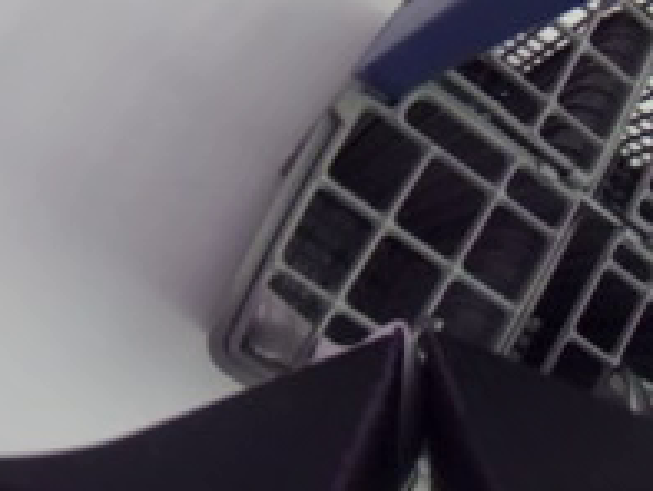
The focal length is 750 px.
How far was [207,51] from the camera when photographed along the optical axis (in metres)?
0.27

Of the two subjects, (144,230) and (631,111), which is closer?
(631,111)

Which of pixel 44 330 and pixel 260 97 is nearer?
pixel 44 330

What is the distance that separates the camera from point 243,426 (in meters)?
0.07

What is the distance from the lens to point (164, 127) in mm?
263

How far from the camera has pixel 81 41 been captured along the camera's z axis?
10.20 inches

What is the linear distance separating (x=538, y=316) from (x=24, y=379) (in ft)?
0.58

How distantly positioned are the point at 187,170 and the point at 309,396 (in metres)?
0.19

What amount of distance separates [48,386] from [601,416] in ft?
0.72

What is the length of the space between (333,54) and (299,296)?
0.15m

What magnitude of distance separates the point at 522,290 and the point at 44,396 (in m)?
0.17

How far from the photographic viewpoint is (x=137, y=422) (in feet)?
0.83

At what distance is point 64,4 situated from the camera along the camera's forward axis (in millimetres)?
259

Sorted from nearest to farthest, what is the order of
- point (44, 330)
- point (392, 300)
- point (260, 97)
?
point (392, 300) < point (44, 330) < point (260, 97)

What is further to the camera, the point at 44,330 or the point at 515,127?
the point at 44,330

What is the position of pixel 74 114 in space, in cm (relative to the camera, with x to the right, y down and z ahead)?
(-9.1, -4.5, 25.7)

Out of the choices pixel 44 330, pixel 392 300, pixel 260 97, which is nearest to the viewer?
pixel 392 300

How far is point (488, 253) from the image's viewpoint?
0.16 m

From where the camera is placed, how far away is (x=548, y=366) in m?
0.16

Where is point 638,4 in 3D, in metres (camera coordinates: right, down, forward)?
(0.078, -0.059, 0.169)

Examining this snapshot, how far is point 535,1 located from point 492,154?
0.06 metres

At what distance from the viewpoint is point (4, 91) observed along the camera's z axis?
0.826 feet

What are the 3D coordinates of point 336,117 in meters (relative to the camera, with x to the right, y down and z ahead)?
(0.002, -0.026, 0.149)
